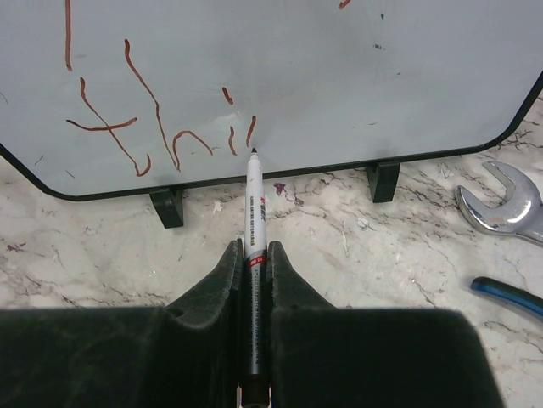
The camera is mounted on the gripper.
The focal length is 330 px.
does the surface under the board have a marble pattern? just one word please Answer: yes
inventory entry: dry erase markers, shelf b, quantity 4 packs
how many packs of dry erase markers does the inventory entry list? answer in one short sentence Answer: the entry lists 4 packs.
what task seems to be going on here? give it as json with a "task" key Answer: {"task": "writing on a whiteboard with a marker"}
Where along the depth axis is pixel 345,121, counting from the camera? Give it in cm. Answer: 16.4
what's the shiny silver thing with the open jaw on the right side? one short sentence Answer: it's a wrench.
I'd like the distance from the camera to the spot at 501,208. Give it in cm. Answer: 21.4
